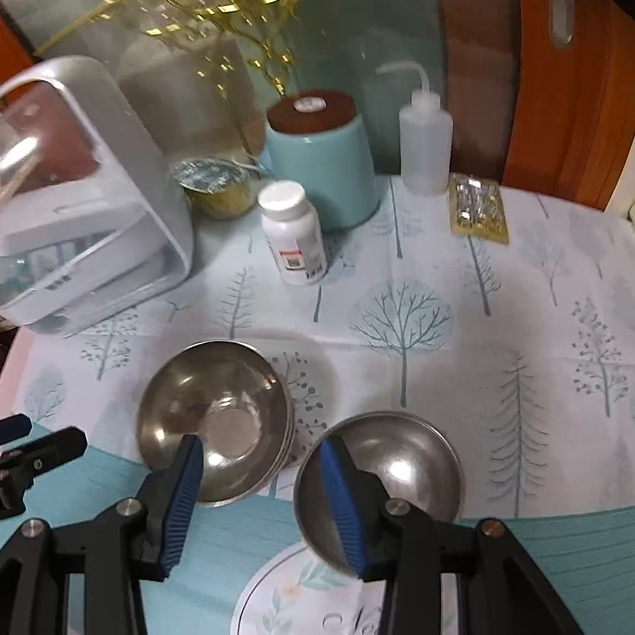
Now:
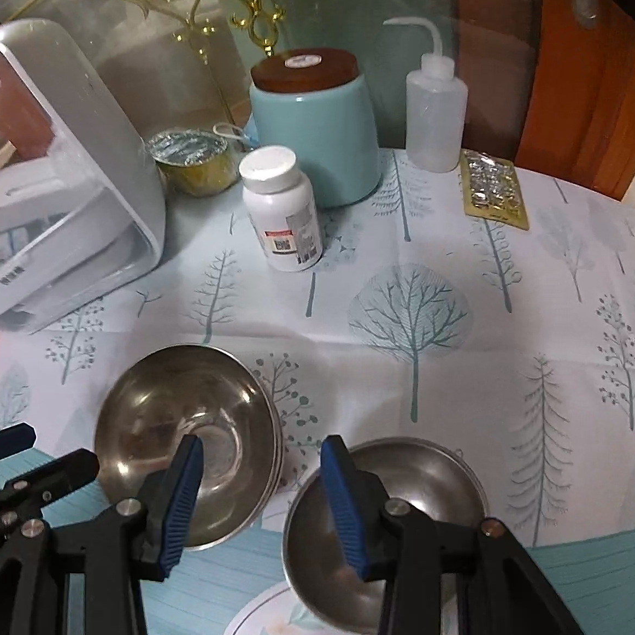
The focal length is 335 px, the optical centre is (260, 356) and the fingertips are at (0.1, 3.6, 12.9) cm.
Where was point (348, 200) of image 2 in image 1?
[349, 224]
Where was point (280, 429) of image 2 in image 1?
[292, 413]
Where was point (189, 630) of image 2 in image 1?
[209, 595]
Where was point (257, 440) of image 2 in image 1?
[274, 419]
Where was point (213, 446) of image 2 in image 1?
[237, 426]
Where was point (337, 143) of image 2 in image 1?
[339, 176]
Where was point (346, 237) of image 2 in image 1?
[347, 256]
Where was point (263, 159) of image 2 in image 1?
[278, 193]
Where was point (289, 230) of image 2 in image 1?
[299, 250]
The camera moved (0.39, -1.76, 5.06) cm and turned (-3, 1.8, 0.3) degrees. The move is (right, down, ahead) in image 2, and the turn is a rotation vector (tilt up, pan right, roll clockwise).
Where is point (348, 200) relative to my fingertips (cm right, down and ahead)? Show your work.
Same point in image 1: (349, 224)
Lens distortion: too large to triangulate
Depth by eye ≈ 27.7 cm
Right of the camera ≈ 8.0 cm
Down from the camera ≈ -14.4 cm
From the fingertips = (right, down, depth) - fingertips = (8.0, -14.4, 27.7) - (0.1, 3.6, 12.9) = (7.9, -18.0, 14.8) cm
If I closed now, would that point be between the fingertips? no
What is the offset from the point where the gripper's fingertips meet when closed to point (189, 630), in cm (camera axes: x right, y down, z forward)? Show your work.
Same point in image 1: (209, 595)
Lens distortion: too large to triangulate
Depth by eye ≈ 18.8 cm
Right of the camera ≈ -5.5 cm
Down from the camera ≈ 20.9 cm
From the fingertips = (right, down, depth) - fingertips = (-5.5, 20.9, 18.8) - (0.1, 3.6, 12.9) = (-5.6, 17.3, 5.9) cm
If I closed now, would that point be between the fingertips? no
